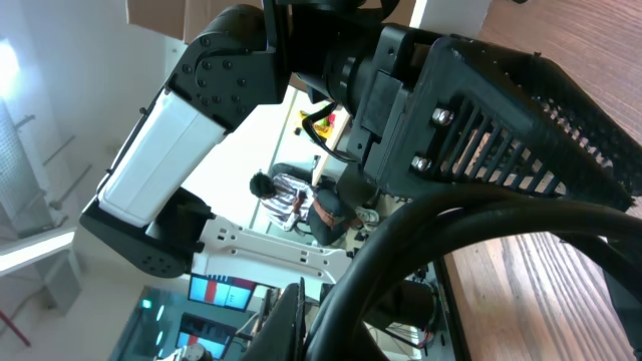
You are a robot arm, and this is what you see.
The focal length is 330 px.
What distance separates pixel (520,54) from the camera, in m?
0.163 m.
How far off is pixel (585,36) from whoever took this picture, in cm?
37.4 cm.
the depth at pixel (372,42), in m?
0.179 m.
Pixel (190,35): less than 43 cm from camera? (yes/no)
No.
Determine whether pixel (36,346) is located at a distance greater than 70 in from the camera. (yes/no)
Yes.
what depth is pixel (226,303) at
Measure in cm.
186.8 cm.
